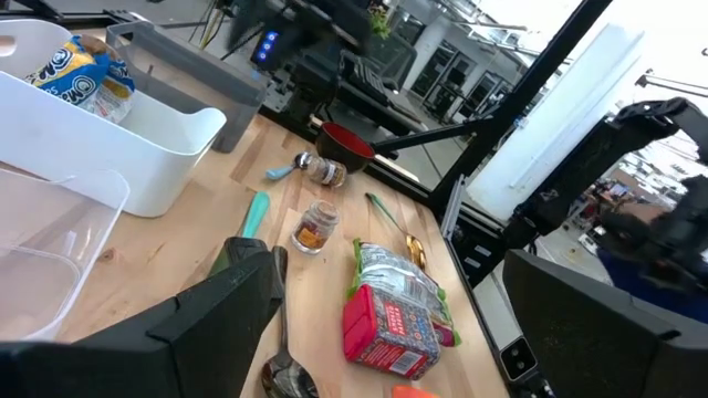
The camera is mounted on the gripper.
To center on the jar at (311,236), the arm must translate left.
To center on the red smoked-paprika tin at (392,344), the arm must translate right.
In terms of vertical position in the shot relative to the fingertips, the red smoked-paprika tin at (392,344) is further down.
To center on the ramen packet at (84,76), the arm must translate left.
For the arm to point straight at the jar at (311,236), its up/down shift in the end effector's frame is 12.6 centimetres down.
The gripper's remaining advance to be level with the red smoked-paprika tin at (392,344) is 16.3 centimetres.
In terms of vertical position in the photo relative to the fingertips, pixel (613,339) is further down.
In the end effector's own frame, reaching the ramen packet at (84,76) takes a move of 23.3 centimetres left, 5.3 centimetres up and 20.9 centimetres forward.
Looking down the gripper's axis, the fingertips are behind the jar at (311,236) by 28.8 centimetres.
